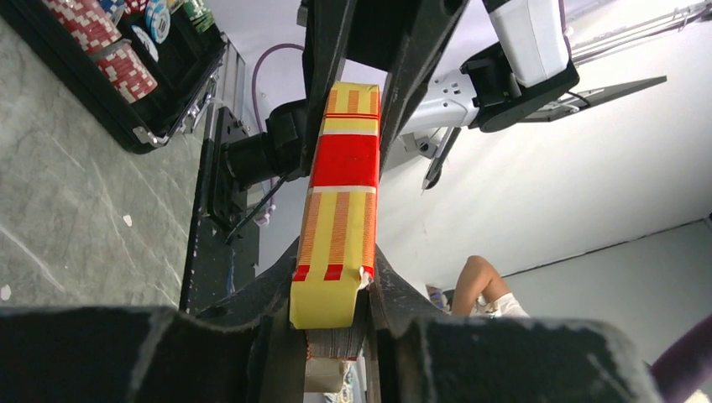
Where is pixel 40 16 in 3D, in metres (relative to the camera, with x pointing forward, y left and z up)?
(0.249, 0.218, 0.130)

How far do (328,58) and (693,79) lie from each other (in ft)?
5.317

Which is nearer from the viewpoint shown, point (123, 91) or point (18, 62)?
point (18, 62)

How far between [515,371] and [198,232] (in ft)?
1.319

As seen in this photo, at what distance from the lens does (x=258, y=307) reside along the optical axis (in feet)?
0.256

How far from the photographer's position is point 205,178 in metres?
0.435

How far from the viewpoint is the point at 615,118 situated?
1.327m

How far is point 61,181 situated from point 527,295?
267.5 cm

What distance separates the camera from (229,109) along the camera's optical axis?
56.1 cm

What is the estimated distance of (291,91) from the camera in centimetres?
76.1

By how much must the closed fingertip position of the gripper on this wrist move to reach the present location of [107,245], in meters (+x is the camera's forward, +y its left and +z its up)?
(0.126, 0.183, -0.015)

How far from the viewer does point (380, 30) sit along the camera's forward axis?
182 mm

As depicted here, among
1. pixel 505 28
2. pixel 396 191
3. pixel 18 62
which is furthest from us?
pixel 396 191

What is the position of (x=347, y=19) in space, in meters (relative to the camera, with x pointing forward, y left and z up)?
(0.142, 0.003, 0.073)

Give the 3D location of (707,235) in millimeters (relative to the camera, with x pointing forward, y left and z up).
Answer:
(2325, -2284, -205)

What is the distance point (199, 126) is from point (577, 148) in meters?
1.467

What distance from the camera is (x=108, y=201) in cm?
28.8

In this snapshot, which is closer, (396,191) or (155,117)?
(155,117)

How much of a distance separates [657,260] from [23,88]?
120.79 inches

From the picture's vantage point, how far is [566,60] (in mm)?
398

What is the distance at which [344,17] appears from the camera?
0.460 ft

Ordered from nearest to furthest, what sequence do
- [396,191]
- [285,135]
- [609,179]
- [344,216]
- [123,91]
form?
[344,216] < [123,91] < [285,135] < [396,191] < [609,179]

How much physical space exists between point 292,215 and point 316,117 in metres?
0.553

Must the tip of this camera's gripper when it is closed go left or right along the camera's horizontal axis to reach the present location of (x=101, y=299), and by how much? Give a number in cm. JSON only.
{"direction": "left", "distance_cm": 17.5}

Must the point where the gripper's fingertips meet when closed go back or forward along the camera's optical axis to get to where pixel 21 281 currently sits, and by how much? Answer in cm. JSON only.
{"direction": "forward", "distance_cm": 6.1}

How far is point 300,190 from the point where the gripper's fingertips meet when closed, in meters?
0.642

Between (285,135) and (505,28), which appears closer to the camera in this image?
(505,28)
